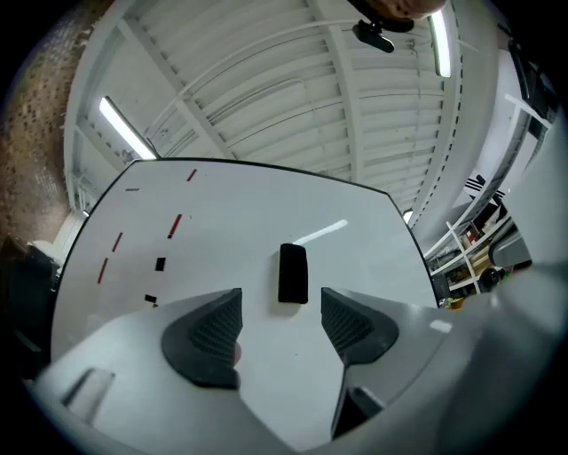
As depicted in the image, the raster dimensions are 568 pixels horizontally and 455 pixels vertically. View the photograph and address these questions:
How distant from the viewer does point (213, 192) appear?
341 millimetres

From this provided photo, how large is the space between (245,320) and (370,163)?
7.634 feet

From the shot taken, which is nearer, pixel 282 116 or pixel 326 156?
pixel 282 116

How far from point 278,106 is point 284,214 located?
58.96 inches

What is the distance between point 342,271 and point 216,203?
1.147 ft

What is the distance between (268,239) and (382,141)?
7.021ft

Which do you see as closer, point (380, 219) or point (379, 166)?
point (380, 219)

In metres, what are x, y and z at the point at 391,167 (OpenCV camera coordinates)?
(1.756, -0.939, 1.736)

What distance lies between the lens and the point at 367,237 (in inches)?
14.24

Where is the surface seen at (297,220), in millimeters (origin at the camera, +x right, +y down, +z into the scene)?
(36, -11, 341)

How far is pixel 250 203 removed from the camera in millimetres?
343

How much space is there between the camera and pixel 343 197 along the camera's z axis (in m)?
0.45

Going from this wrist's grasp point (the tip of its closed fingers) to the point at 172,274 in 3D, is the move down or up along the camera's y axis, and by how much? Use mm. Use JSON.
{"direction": "down", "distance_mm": 40}

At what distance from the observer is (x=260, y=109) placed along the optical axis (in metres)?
1.18

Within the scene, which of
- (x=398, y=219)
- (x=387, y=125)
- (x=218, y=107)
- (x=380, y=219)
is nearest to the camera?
(x=380, y=219)

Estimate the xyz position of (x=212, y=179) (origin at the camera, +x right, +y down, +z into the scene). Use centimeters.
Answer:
(-21.9, -14.2, 37.3)

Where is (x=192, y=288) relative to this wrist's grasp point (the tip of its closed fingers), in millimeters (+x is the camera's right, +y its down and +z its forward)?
(-173, 61, 91)

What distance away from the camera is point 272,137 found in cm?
145.4

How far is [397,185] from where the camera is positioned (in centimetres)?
202.4

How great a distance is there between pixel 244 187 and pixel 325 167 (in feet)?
5.81

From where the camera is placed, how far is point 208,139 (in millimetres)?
1219

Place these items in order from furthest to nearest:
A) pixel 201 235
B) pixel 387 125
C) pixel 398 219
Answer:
pixel 387 125, pixel 398 219, pixel 201 235

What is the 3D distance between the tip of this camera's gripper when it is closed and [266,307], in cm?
14.3

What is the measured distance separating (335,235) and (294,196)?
0.17 m

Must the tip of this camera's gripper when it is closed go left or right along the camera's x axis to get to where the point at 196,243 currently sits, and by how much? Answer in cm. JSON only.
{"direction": "left", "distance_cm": 19.1}

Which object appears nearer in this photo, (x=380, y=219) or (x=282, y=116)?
(x=380, y=219)

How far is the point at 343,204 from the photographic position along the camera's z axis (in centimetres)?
42.5
